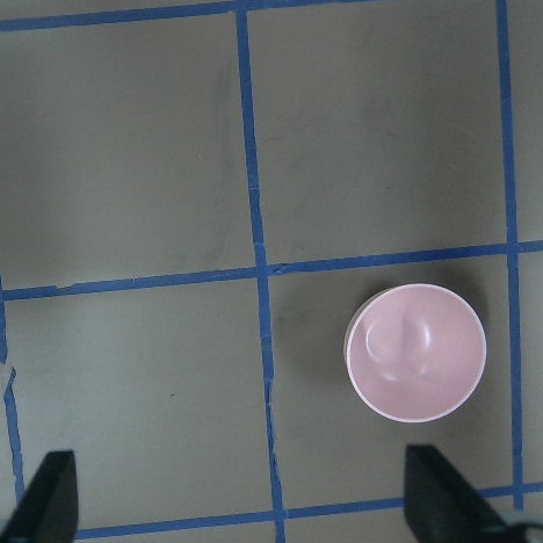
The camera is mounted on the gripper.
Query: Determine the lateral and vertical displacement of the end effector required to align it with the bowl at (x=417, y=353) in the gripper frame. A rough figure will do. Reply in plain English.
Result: You'd move 19 cm right and 6 cm down.
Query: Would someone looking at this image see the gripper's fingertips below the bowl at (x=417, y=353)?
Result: Yes.
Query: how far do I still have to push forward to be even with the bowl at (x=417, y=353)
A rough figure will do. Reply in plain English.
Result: The bowl at (x=417, y=353): 34 cm.
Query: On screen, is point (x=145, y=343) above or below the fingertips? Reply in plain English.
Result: In the photo, point (x=145, y=343) is above the fingertips.
